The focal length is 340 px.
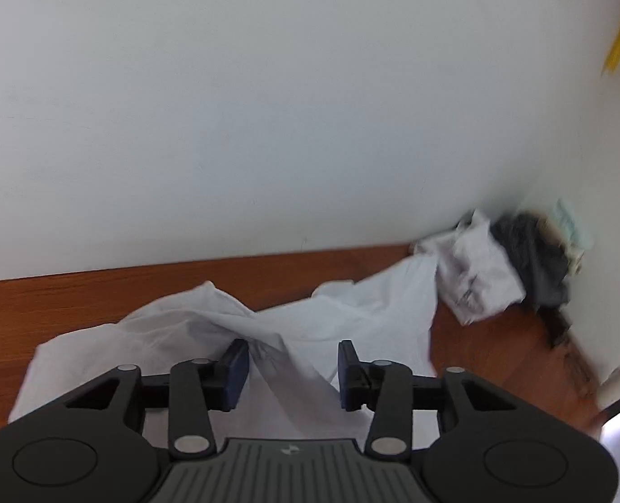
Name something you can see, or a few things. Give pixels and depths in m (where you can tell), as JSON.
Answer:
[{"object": "white shirt", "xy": [193, 324]}, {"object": "brown wooden table", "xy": [30, 306], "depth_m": 0.279}]

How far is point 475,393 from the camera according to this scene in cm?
8.2

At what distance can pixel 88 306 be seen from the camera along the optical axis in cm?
31.9

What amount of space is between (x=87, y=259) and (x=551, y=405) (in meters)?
0.832

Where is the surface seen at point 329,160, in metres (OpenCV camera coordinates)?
(0.026, -0.119, 0.436)

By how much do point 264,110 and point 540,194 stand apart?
0.905 metres

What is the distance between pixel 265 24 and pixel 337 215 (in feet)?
1.047

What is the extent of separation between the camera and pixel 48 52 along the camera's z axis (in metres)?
0.174

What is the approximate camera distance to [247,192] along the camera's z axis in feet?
1.334

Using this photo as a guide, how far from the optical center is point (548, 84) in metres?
0.539

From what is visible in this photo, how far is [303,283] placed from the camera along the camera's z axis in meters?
0.497

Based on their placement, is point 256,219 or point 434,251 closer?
point 256,219

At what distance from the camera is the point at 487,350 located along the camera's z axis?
21.56 inches

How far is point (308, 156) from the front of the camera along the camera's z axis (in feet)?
1.358

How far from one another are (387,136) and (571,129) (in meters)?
0.730

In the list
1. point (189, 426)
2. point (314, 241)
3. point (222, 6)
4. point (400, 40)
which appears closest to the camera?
point (189, 426)

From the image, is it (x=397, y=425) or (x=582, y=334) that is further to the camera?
(x=582, y=334)

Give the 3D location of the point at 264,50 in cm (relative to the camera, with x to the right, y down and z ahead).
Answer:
(-4.2, -19.4, 28.3)
